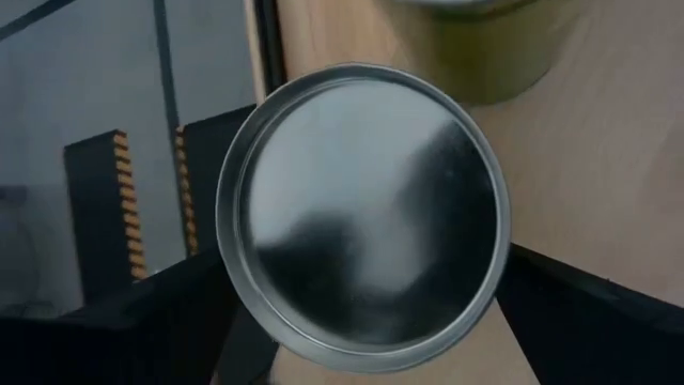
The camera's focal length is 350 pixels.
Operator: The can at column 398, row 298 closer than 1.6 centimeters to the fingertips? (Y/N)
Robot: N
